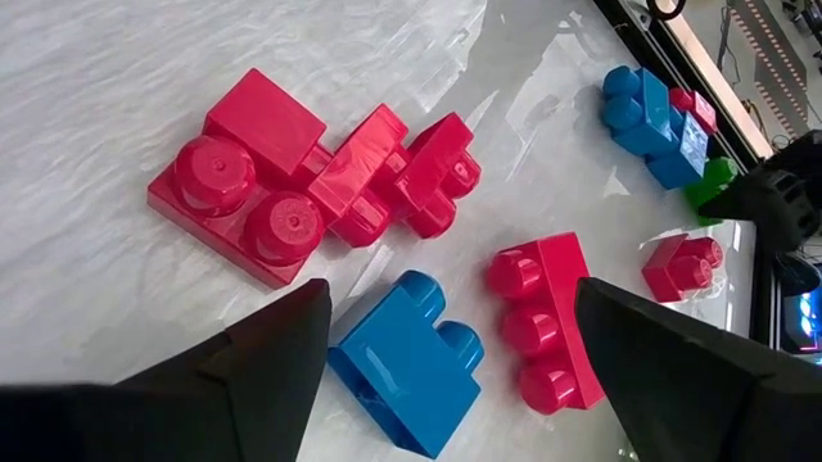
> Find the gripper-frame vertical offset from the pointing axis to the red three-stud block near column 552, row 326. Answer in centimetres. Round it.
Shift 7 centimetres down.
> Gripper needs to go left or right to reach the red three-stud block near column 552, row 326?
Right, judging by the image.
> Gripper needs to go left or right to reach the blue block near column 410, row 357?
Left, judging by the image.
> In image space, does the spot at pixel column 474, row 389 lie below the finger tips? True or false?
True.
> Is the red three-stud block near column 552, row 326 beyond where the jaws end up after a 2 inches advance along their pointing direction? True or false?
true
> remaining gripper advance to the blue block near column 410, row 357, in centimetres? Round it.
That'd be 5 centimetres.
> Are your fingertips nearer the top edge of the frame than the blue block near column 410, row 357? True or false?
True.
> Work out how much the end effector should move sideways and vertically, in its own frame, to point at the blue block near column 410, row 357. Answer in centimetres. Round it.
Move the gripper 1 centimetre left and 5 centimetres down.
